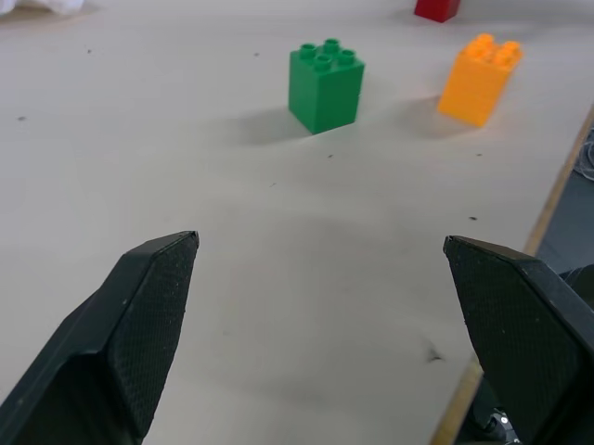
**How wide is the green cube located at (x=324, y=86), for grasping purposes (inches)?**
It's about 1.7 in across.

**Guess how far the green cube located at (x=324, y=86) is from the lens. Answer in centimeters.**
Somewhere near 20.2 cm.

